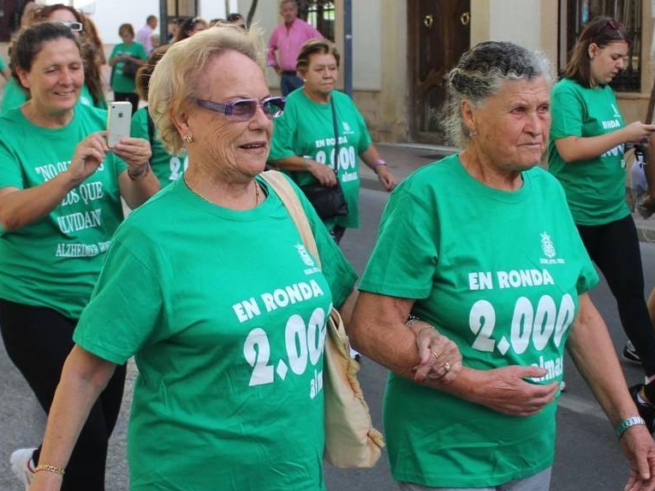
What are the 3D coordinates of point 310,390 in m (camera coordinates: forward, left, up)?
(2.62, 0.04, -0.32)

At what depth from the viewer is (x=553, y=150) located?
599 centimetres

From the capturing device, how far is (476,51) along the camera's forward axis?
9.45ft

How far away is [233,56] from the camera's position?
8.56 feet

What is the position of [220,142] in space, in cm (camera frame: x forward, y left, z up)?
(256, 23, 22)

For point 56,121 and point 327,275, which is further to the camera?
point 56,121

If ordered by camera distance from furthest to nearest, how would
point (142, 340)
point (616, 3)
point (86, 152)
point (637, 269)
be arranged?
point (616, 3) → point (637, 269) → point (86, 152) → point (142, 340)

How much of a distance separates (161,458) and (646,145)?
416 cm

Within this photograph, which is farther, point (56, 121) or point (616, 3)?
point (616, 3)

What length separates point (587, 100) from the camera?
578 centimetres

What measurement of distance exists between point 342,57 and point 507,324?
50.0 feet

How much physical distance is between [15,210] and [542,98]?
179 cm

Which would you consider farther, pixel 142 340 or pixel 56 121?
pixel 56 121

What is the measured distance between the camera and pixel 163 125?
269 cm

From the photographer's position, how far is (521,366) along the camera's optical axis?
2.71m

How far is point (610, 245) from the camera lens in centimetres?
593

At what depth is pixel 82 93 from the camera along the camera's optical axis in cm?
463

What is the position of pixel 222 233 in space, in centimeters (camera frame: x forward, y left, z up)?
(253, 22, 2)

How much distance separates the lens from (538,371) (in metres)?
2.71

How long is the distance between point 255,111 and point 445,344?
65 cm

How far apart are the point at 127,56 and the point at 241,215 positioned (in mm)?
15578

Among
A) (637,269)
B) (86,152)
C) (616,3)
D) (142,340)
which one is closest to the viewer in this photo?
(142,340)

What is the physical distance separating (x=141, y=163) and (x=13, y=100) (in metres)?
1.63
